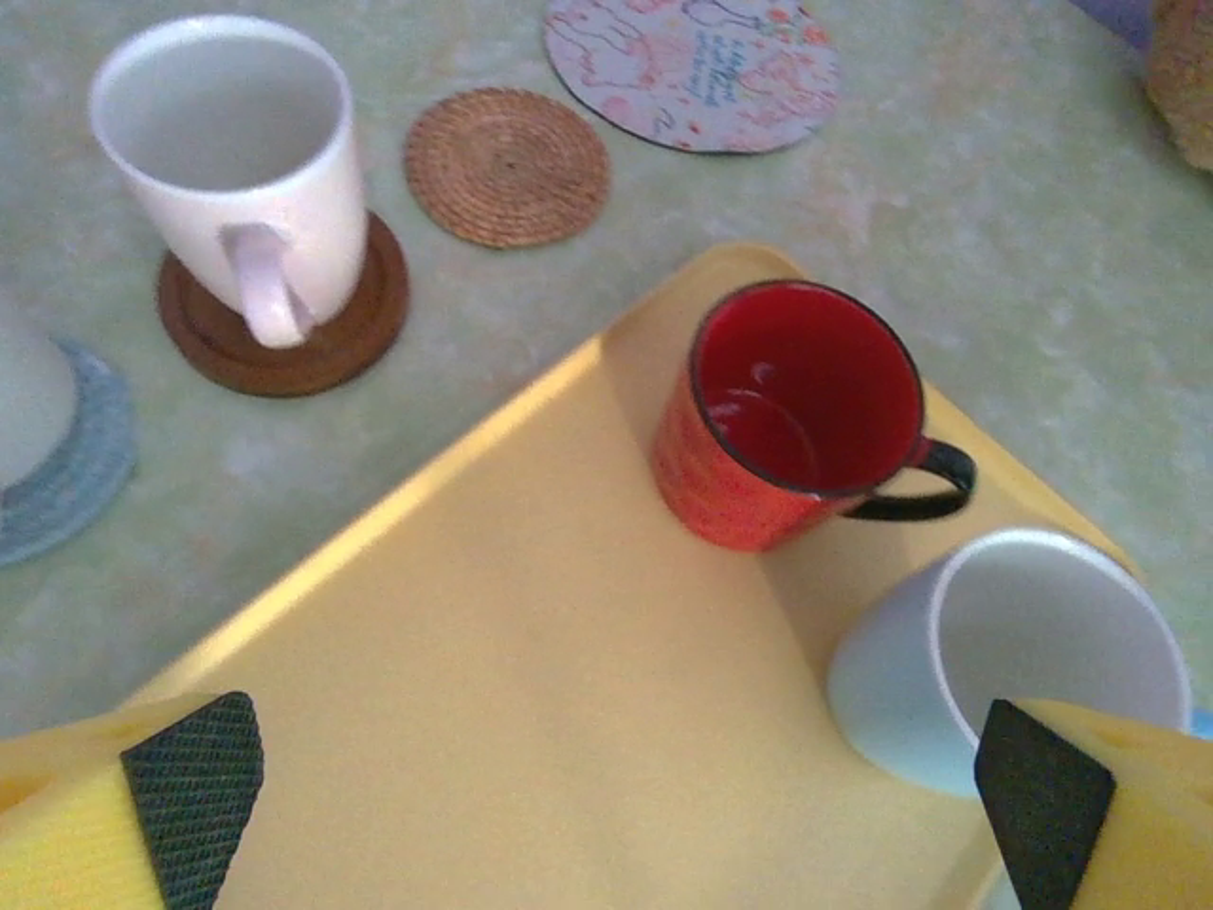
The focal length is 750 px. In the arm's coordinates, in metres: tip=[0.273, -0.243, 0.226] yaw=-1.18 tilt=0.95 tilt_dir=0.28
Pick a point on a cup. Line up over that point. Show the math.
Cup: pixel (220, 114)
Where the gripper would land: (536, 759)
Error right in the image ≈ -0.135 m
Error up in the image ≈ 0.220 m
Image right, in the arm's axes = (cos(yaw), sin(yaw)) = (cos(-1.18), sin(-1.18)) = (0.381, -0.925)
Image up, in the arm's axes = (-sin(yaw), cos(yaw)) = (0.925, 0.381)
Move = error right * image right + error up * image up = -0.135 * (0.381, -0.925) + 0.220 * (0.925, 0.381) = (0.152, 0.209) m
Goal = tip + move = (0.273, -0.243) + (0.152, 0.209) = (0.425, -0.034) m
Distance to move = sqrt(0.152^2 + 0.209^2) = 0.258 m
Lined up before the move (within 0.02 m)? 0.258 >= 0.02, so no
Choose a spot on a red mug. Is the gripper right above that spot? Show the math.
Red mug: pixel (793, 416)
Where the gripper would land: (536, 759)
Error right in the image ≈ 0.111 m
Error up in the image ≈ 0.149 m
Image right, in the arm's axes = (cos(yaw), sin(yaw)) = (cos(-1.18), sin(-1.18)) = (0.381, -0.925)
Image up, in the arm's axes = (-sin(yaw), cos(yaw)) = (0.925, 0.381)
Move = error right * image right + error up * image up = 0.111 * (0.381, -0.925) + 0.149 * (0.925, 0.381) = (0.180, -0.046) m
Goal = tip + move = (0.273, -0.243) + (0.180, -0.046) = (0.453, -0.289) m
Distance to move = sqrt(0.180^2 + (-0.046)^2) = 0.186 m
Lined up (within 0.02 m)? 0.186 >= 0.02, so no
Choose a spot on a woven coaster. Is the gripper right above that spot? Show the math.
Woven coaster: pixel (506, 169)
Where the gripper would land: (536, 759)
Error right in the image ≈ -0.031 m
Error up in the image ≈ 0.285 m
Image right, in the arm's axes = (cos(yaw), sin(yaw)) = (cos(-1.18), sin(-1.18)) = (0.381, -0.925)
Image up, in the arm's axes = (-sin(yaw), cos(yaw)) = (0.925, 0.381)
Move = error right * image right + error up * image up = -0.031 * (0.381, -0.925) + 0.285 * (0.925, 0.381) = (0.252, 0.137) m
Goal = tip + move = (0.273, -0.243) + (0.252, 0.137) = (0.525, -0.106) m
Distance to move = sqrt(0.252^2 + 0.137^2) = 0.287 m
Lined up (within 0.02 m)? 0.287 >= 0.02, so no
